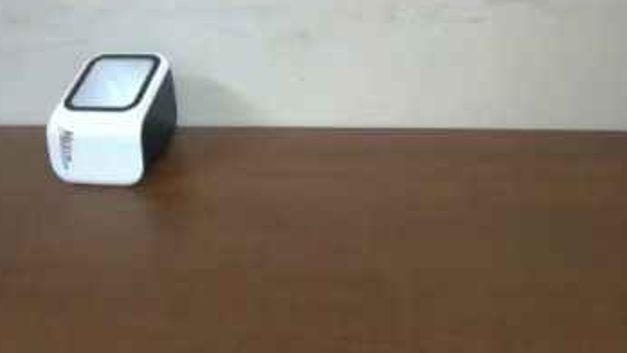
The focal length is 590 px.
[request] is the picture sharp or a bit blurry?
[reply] a bit blurry
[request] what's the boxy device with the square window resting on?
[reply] it's resting on the table, near the wall.
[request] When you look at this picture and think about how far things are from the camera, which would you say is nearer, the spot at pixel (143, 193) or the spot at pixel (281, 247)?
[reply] the spot at pixel (281, 247)
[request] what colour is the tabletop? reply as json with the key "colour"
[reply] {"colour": "brown"}
